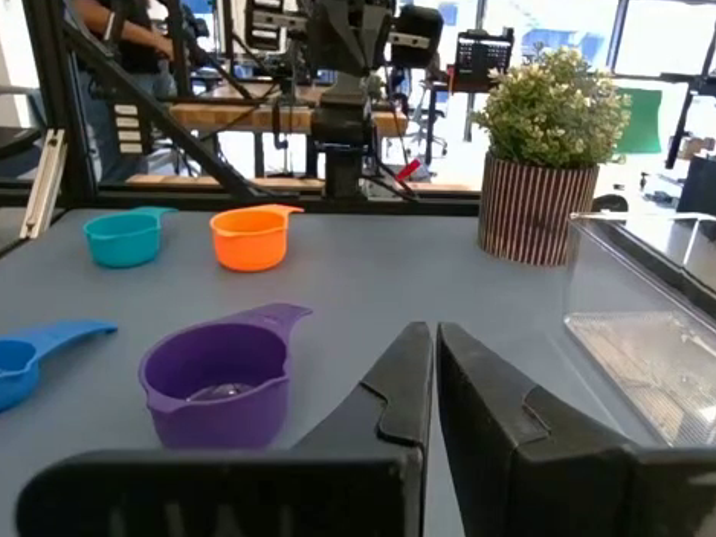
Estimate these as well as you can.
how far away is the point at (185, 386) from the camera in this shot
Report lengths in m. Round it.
0.32 m.

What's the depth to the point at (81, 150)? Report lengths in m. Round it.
0.67 m.

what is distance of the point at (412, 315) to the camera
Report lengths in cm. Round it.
45 cm.

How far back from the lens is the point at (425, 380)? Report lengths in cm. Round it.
8 cm.

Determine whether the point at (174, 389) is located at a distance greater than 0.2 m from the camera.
Yes.

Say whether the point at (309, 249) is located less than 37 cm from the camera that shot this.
No.

